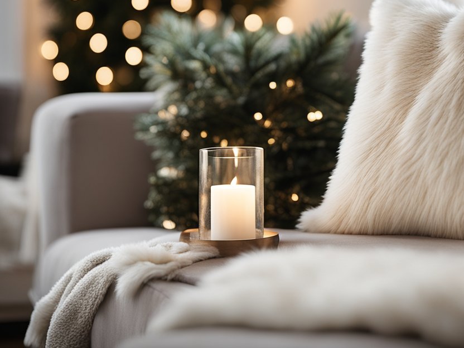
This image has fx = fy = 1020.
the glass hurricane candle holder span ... 0.15 m
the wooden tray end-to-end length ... 0.15 m
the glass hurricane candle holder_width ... 0.11 m
